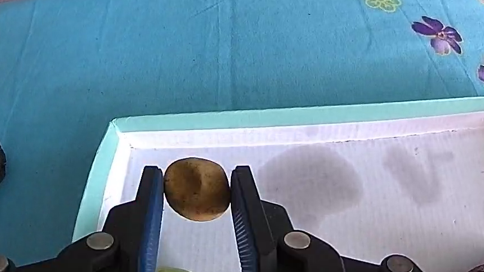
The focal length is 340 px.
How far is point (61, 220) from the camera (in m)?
0.192
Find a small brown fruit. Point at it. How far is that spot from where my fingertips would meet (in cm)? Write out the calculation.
Where the fingertips would meet: at (195, 182), depth ≈ 12.9 cm
Small brown fruit: at (197, 188), depth ≈ 11.8 cm
Forward = object depth - fingertip depth = 11.8 - 12.9 = -1.1 cm
Right of the fingertips ≈ 0.1 cm
Down from the fingertips ≈ -0.1 cm
Straight-line distance = √(forward² + right² + down²) = √((-1.1)² + 0.1² + (-0.1)²) = 1.1 cm
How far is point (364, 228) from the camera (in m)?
0.155
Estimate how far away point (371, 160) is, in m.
0.178
